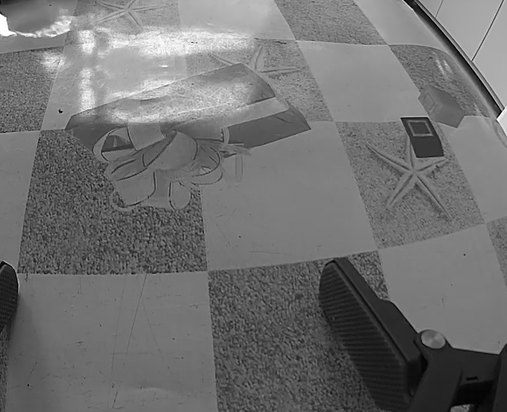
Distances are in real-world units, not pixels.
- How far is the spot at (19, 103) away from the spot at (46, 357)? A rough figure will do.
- 0.12 meters
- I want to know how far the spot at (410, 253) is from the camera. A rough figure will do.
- 0.14 meters
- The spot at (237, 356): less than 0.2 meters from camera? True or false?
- true
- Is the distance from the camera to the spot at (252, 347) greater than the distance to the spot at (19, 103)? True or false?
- false
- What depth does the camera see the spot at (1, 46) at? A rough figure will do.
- 0.15 meters
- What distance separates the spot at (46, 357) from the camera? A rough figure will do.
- 0.09 meters
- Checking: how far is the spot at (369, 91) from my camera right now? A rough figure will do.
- 0.18 meters
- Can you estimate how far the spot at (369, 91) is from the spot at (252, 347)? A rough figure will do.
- 0.14 meters
